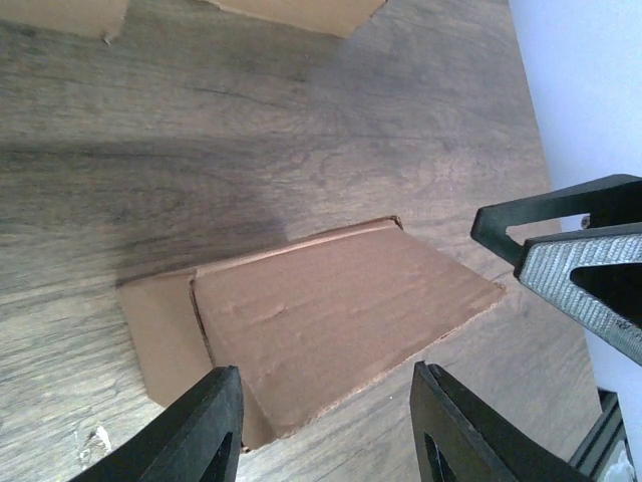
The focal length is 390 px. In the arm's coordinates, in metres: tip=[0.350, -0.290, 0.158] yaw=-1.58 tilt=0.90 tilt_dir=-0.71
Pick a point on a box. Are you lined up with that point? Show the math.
Box: at (315, 315)
Spot straight below the gripper: (289, 381)
Gap right in the image ≈ 0.017 m
Gap up in the image ≈ 0.018 m
Image right, in the arm's axes = (cos(yaw), sin(yaw)) = (cos(-1.58), sin(-1.58)) = (-0.009, -1.000)
Image up, in the arm's axes = (-sin(yaw), cos(yaw)) = (1.000, -0.009)
Move = gap right × image right + gap up × image up = 0.017 × (-0.009, -1.000) + 0.018 × (1.000, -0.009) = (0.018, -0.017) m
Goal = tip + move = (0.350, -0.290) + (0.018, -0.017) = (0.368, -0.307) m
Length of the move = √(0.018² + (-0.017)²) = 0.025 m
Lined up (within 0.02 m)? 0.025 ≥ 0.02, so no
